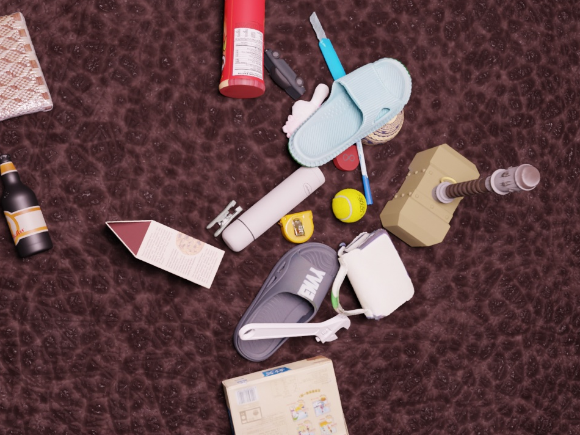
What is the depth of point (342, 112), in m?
1.01
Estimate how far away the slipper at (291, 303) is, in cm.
104.5
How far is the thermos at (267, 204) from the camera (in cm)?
106.3
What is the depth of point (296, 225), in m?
1.07
